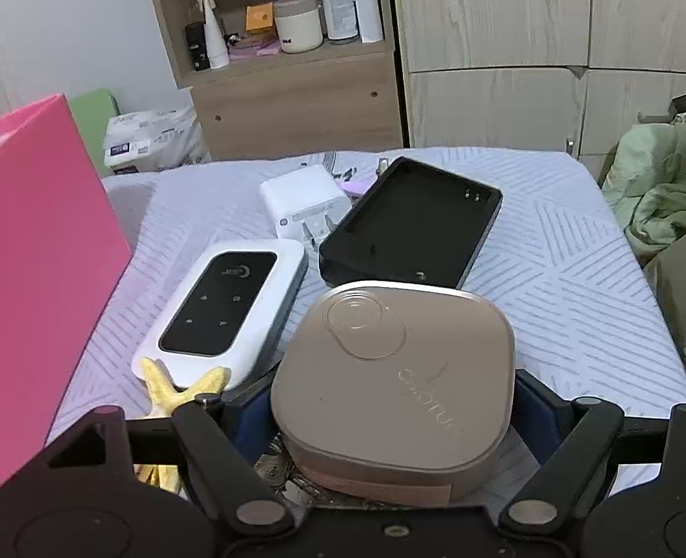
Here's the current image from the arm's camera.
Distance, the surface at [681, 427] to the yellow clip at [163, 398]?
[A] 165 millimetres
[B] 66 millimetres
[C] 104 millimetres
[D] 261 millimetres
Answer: [A] 165 millimetres
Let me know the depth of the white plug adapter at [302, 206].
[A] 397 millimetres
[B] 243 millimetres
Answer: [B] 243 millimetres
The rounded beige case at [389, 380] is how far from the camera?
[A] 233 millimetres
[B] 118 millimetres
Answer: [B] 118 millimetres
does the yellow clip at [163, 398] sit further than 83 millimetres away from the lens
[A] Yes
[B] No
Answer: [A] Yes
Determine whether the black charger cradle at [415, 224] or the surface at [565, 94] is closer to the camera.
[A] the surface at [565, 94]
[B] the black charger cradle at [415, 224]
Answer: [B] the black charger cradle at [415, 224]
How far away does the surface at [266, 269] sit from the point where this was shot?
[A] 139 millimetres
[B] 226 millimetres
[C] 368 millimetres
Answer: [B] 226 millimetres
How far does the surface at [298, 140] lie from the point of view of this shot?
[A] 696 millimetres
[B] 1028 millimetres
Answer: [B] 1028 millimetres
